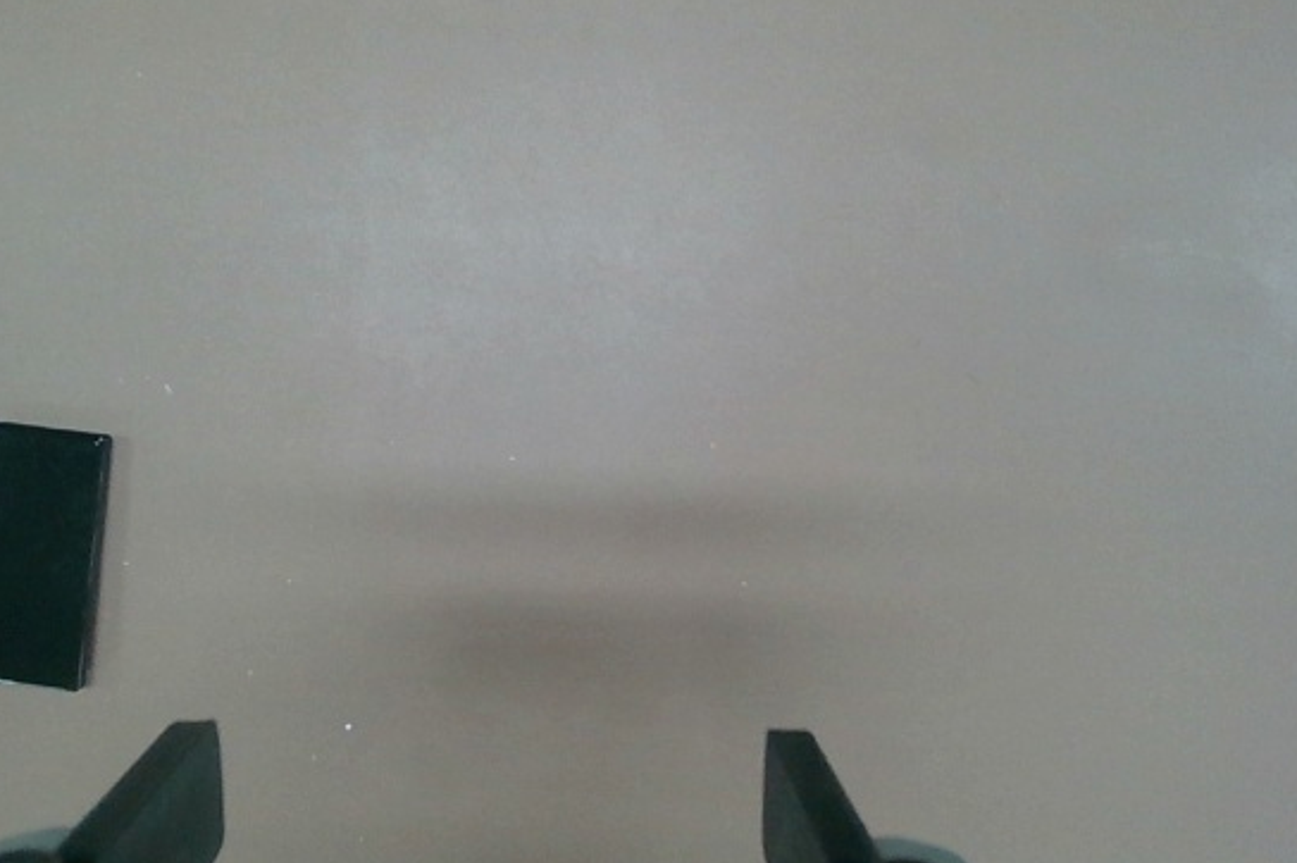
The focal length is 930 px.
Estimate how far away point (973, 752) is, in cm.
57.2
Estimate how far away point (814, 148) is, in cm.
54.5
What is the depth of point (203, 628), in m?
0.564
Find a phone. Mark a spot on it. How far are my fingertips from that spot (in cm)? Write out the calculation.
Where the fingertips would meet: at (503, 749), depth ≈ 16.4 cm
Phone: at (36, 554), depth ≈ 55.1 cm
Forward = object depth - fingertip depth = 55.1 - 16.4 = 38.7 cm
Right of the fingertips ≈ -30.6 cm
Down from the fingertips ≈ 2.5 cm
Total distance = sqrt(forward^2 + right^2 + down^2) = sqrt(38.7^2 + (-30.6)^2 + 2.5^2) = 49.4 cm
